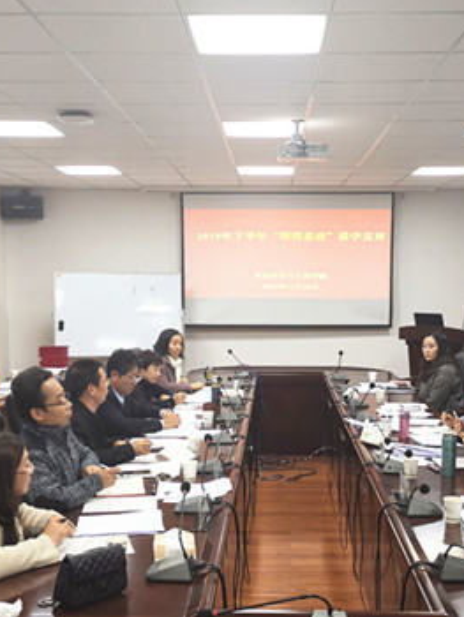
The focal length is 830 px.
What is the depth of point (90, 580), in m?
2.346
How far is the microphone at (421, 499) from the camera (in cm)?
320.2
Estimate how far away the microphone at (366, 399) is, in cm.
528.8
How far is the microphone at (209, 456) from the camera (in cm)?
384.6
